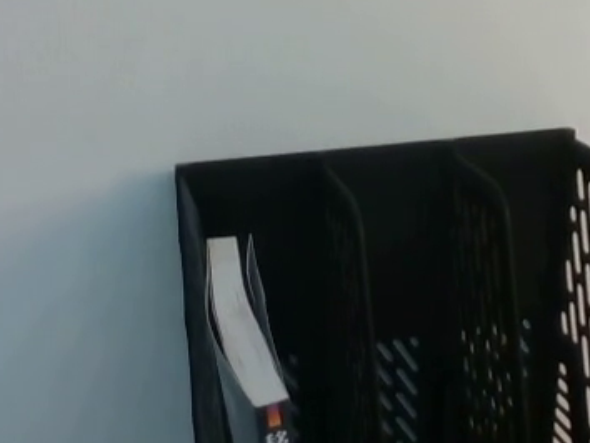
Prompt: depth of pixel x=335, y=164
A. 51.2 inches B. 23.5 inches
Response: B.

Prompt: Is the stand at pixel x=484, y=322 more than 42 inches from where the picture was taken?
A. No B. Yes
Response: A.

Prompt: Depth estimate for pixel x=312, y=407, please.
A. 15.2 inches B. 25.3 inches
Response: B.

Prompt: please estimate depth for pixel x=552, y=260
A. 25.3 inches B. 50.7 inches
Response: A.

